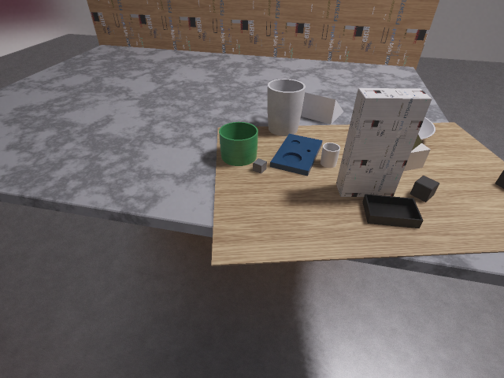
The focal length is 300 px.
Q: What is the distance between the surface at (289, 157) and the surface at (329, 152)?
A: 8 cm
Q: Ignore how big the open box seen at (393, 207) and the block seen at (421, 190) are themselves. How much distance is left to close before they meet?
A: 3 cm
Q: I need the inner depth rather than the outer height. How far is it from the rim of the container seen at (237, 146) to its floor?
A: 5 cm
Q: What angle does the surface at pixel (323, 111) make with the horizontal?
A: 90°
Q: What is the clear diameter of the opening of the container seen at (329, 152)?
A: 3 cm
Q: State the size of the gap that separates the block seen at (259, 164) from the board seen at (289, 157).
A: 1 cm
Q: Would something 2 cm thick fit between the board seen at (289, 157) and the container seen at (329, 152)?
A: no
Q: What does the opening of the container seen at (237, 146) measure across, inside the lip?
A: 7 cm
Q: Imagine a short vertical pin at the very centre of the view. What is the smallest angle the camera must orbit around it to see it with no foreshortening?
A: 39°
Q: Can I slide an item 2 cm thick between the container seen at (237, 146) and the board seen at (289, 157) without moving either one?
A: yes
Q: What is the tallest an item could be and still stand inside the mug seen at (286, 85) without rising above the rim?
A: 11 cm
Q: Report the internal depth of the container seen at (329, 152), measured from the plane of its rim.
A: 4 cm
